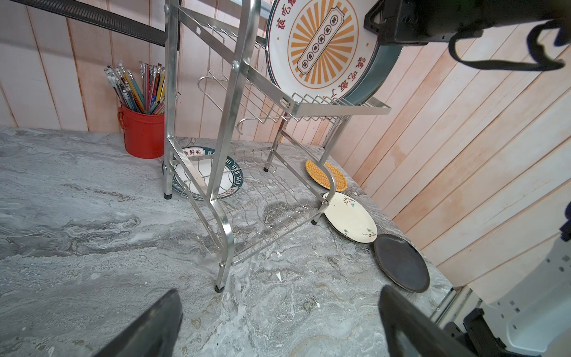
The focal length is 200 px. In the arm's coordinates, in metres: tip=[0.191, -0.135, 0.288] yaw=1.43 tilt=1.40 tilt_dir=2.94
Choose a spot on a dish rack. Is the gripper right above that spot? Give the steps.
Dish rack: pixel (246, 220)
Spot straight below the gripper: below the image
Offset right in the image ≈ 0.020 m
Offset up in the image ≈ 0.299 m
Image right, in the arm's axes = (cos(yaw), sin(yaw)) = (cos(1.43), sin(1.43)) = (0.140, 0.990)
Image up, in the arm's axes = (-sin(yaw), cos(yaw)) = (-0.990, 0.140)
Move = offset right × image right + offset up × image up = 0.020 × (0.140, 0.990) + 0.299 × (-0.990, 0.140) = (-0.293, 0.062) m
New position = tip + move = (0.191, -0.135) + (-0.293, 0.062) = (-0.102, -0.073) m
Length of the move = √((-0.293)² + 0.062²) = 0.299 m
Lined up (within 0.02 m)? 0.299 ≥ 0.02, so no
